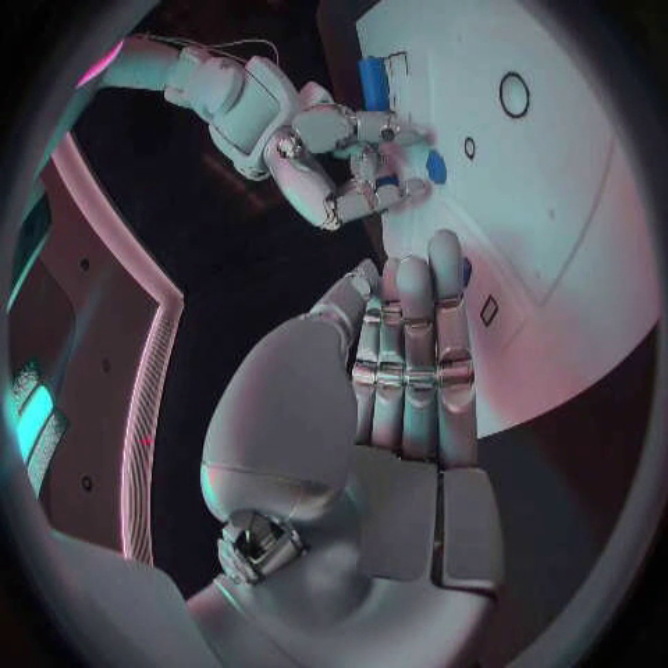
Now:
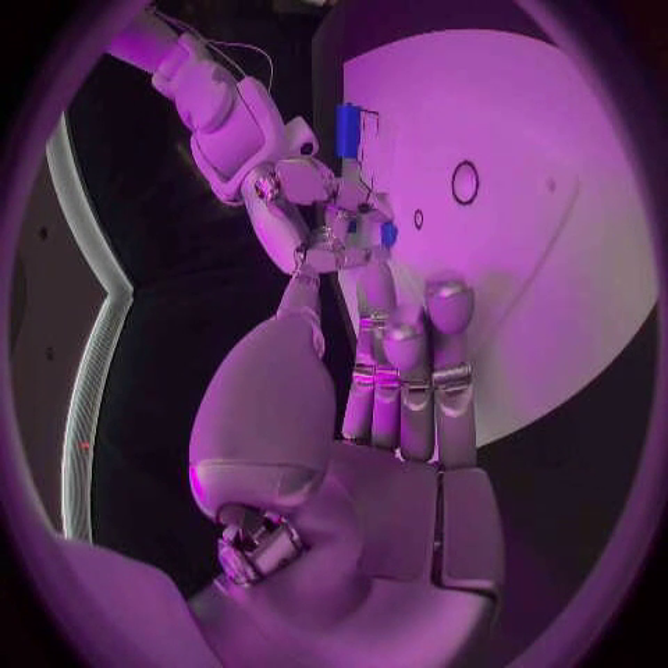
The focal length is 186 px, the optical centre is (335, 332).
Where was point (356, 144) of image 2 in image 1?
[386, 94]
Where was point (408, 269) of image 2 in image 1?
[464, 207]
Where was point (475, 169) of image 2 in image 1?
[522, 79]
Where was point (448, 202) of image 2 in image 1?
[499, 119]
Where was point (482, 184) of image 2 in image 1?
[532, 93]
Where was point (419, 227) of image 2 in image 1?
[471, 157]
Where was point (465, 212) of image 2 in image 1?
[519, 126]
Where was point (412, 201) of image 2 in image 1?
[459, 128]
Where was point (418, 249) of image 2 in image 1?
[473, 182]
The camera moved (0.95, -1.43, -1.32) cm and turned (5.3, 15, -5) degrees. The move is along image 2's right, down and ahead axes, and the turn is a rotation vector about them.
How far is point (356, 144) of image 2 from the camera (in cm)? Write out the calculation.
Match in image 1: (386, 94)
Lens distortion: too large to triangulate
Depth by eye: about 19.3 cm
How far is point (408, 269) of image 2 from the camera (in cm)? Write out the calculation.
Match in image 1: (464, 207)
Lens distortion: too large to triangulate
Depth by eye: about 16.1 cm
